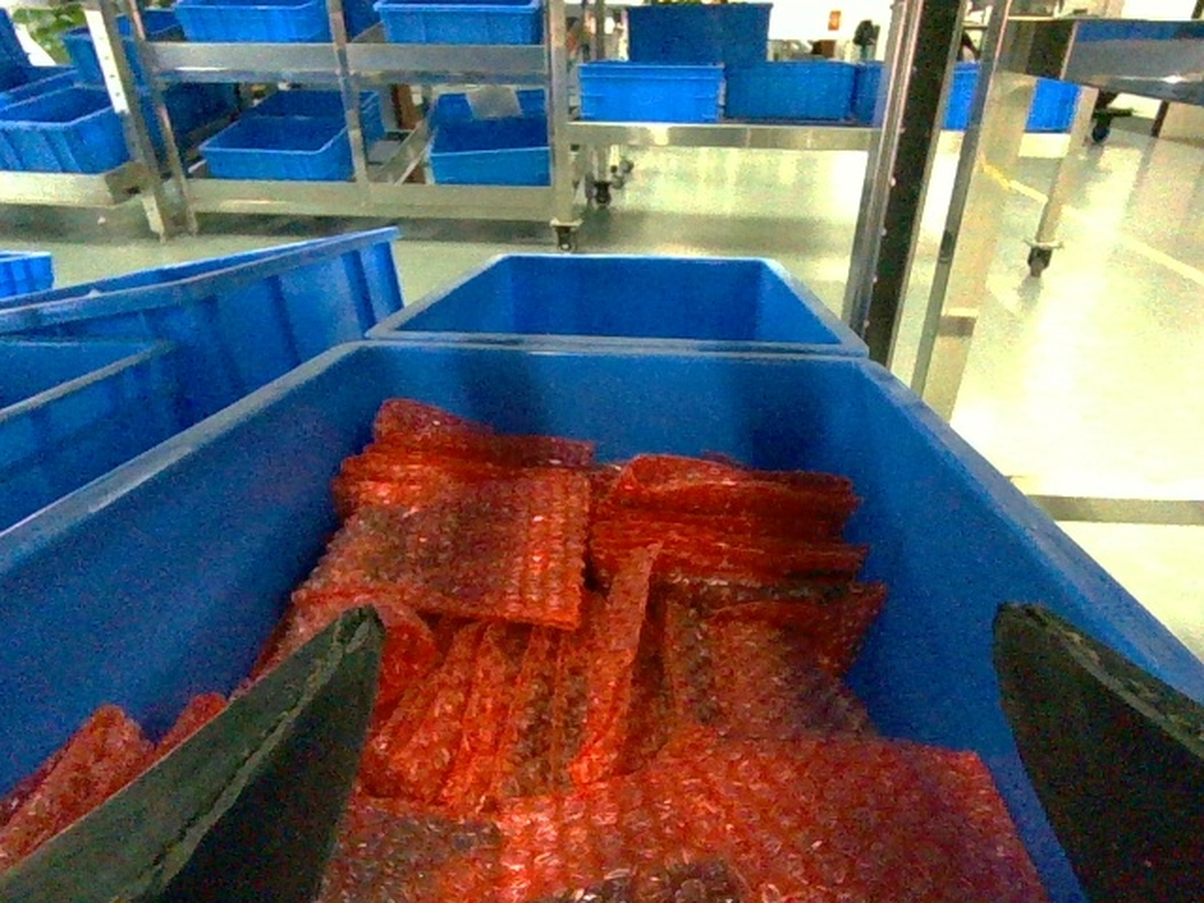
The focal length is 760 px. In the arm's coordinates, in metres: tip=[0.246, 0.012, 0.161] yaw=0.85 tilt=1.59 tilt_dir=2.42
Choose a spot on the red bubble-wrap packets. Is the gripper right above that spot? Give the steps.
Red bubble-wrap packets: pixel (621, 623)
Spot straight below the gripper: below the picture
Offset right in the picture ≈ -0.006 m
Offset up in the picture ≈ 0.180 m
Picture right, in the arm's axes = (cos(yaw), sin(yaw)) = (cos(0.85), sin(0.85)) = (0.660, 0.751)
Picture up, in the arm's axes = (-sin(yaw), cos(yaw)) = (-0.751, 0.660)
Move = offset right × picture right + offset up × picture up = -0.006 × (0.660, 0.751) + 0.180 × (-0.751, 0.660) = (-0.139, 0.114) m
Goal = tip + move = (0.246, 0.012) + (-0.139, 0.114) = (0.107, 0.126) m
Length of the move = √((-0.139)² + 0.114²) = 0.180 m
Lined up (within 0.02 m)? 0.180 ≥ 0.02, so no
